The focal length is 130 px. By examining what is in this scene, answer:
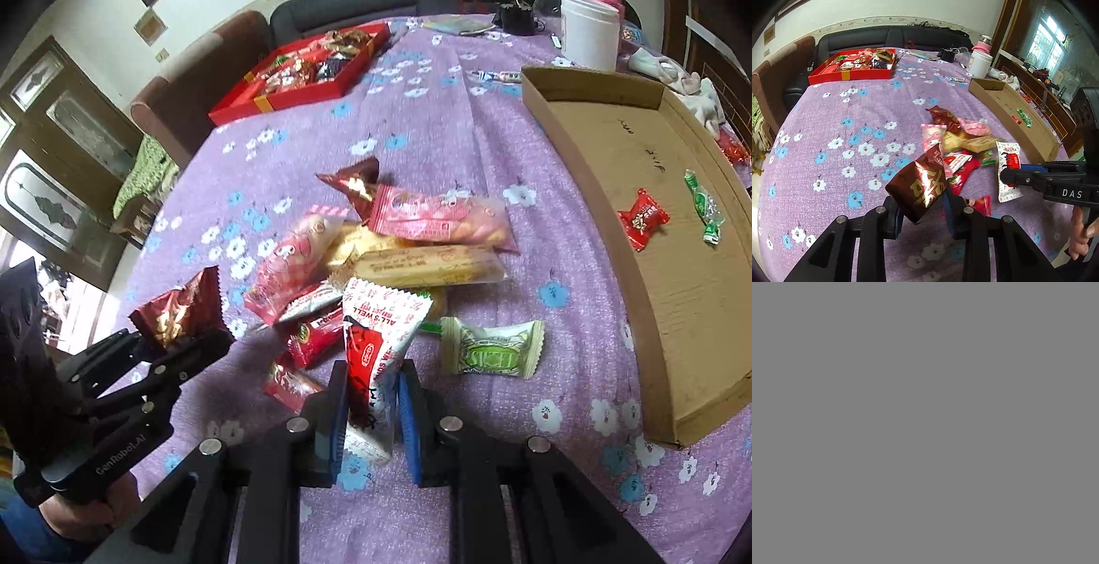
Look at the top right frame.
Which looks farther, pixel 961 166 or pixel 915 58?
pixel 915 58

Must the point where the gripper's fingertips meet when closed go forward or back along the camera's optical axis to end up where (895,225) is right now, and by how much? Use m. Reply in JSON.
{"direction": "back", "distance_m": 0.061}

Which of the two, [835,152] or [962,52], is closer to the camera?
[835,152]

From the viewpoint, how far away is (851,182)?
15.2 centimetres

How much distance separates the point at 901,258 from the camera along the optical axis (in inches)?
4.34

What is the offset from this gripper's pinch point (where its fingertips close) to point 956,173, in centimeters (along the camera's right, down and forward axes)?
(4.4, -0.3, 3.9)

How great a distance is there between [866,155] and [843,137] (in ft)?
0.19

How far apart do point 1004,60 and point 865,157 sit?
1629 mm

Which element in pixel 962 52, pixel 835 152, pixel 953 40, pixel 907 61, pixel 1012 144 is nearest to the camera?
pixel 1012 144

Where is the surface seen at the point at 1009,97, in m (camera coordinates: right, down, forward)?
(0.321, -0.195, 0.395)

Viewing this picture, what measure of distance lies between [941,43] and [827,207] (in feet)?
5.38

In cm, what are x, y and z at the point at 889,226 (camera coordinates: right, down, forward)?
(-2.0, 4.6, 6.8)

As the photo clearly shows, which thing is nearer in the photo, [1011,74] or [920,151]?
[920,151]

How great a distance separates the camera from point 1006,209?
164 mm

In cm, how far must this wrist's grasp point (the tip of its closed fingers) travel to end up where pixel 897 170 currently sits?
5.8

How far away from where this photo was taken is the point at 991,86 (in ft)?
1.21

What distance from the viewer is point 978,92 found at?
12.19 inches

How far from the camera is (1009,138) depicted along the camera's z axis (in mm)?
253

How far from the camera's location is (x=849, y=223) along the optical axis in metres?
0.07

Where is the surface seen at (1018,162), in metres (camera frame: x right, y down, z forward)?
(0.119, 0.016, 0.135)

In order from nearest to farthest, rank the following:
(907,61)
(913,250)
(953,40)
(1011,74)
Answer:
(913,250) < (907,61) < (1011,74) < (953,40)

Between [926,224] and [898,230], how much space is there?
8.2cm

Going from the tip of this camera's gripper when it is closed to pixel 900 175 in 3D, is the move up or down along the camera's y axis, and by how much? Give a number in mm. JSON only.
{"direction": "up", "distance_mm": 18}

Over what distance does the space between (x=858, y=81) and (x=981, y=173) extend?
0.36m

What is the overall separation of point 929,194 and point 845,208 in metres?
0.12

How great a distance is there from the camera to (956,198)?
9.3 centimetres

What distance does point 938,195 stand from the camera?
93 millimetres
